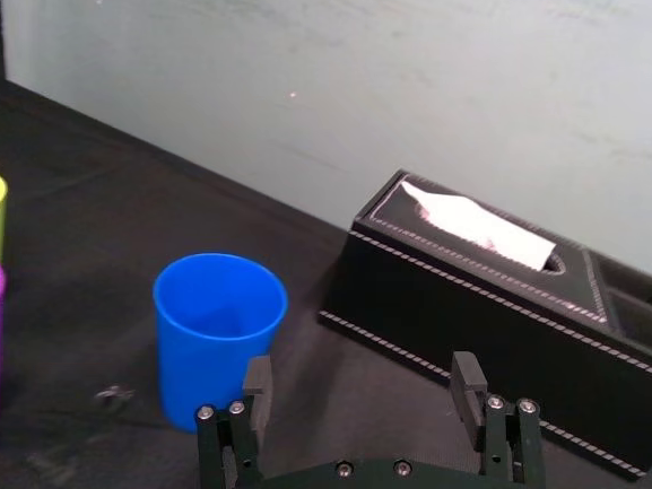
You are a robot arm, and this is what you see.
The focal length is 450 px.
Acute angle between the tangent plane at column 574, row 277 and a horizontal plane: 2 deg
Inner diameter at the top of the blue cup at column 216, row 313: 6.1 cm
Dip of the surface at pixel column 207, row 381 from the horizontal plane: 85 deg
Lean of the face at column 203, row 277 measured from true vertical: 6 deg
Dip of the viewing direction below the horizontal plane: 32 deg
